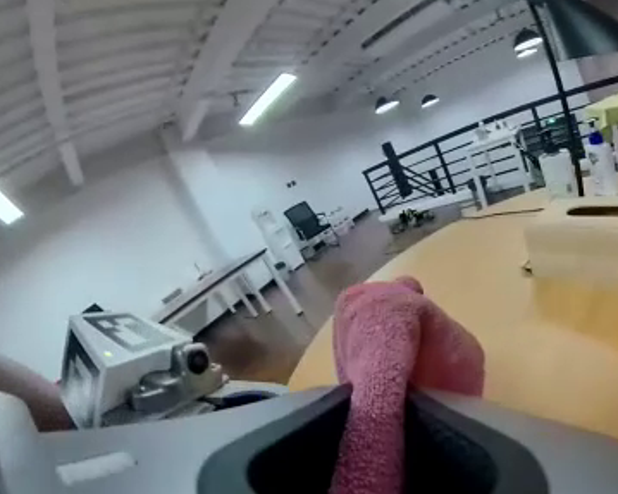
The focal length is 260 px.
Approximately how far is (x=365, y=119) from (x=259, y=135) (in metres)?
2.35

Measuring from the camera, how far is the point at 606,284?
17.4 cm

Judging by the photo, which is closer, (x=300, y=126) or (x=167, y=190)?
(x=167, y=190)

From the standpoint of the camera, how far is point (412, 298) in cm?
10.7

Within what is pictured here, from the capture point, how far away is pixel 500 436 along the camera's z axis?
0.05 metres

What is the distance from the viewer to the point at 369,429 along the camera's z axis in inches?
3.01

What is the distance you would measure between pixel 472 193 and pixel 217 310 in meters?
3.73

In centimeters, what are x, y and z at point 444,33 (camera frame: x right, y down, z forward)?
(185.8, -336.8, 301.2)

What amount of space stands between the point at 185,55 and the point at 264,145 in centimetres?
209.7

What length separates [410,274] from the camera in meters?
0.52

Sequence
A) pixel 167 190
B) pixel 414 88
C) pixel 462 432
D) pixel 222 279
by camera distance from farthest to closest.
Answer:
1. pixel 414 88
2. pixel 167 190
3. pixel 222 279
4. pixel 462 432

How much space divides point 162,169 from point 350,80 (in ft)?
11.91

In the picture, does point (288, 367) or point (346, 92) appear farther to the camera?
point (346, 92)

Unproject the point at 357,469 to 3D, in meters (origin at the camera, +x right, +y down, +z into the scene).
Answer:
(0.012, 0.074, 0.070)

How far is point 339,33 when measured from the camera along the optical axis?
9.826 ft

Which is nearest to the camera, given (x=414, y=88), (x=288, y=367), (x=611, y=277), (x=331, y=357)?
(x=611, y=277)

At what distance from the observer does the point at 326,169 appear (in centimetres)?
484.3

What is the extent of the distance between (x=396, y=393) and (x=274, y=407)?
4.4 centimetres

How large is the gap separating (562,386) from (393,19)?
13.226 feet

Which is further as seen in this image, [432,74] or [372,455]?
[432,74]

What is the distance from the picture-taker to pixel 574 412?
4.63 inches

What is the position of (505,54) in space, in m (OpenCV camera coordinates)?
(3.284, -3.651, 3.237)

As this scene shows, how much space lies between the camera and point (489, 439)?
0.05m
